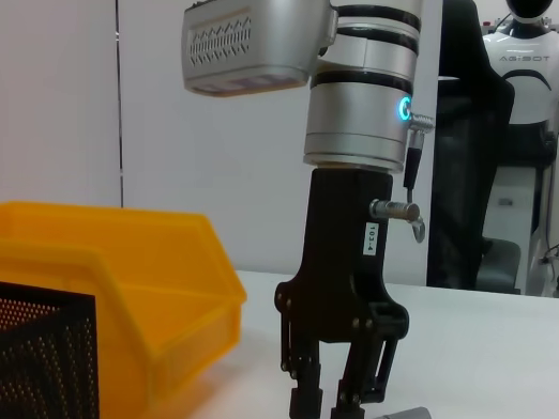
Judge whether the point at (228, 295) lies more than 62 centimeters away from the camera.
no
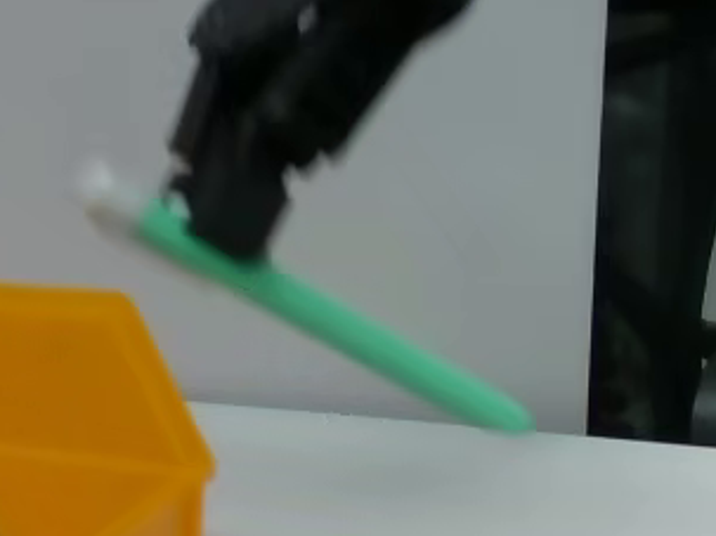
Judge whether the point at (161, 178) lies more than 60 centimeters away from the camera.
yes
